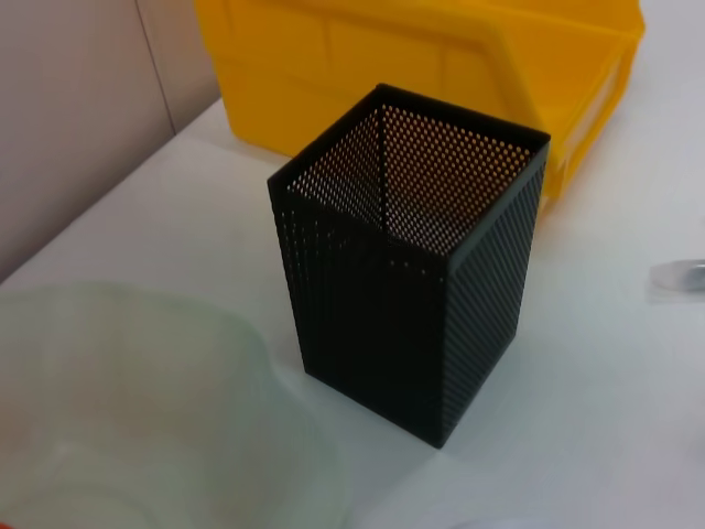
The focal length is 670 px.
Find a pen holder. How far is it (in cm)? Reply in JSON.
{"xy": [414, 277], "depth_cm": 20.9}
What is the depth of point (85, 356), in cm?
28.1
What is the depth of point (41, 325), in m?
0.277
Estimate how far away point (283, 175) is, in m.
0.229
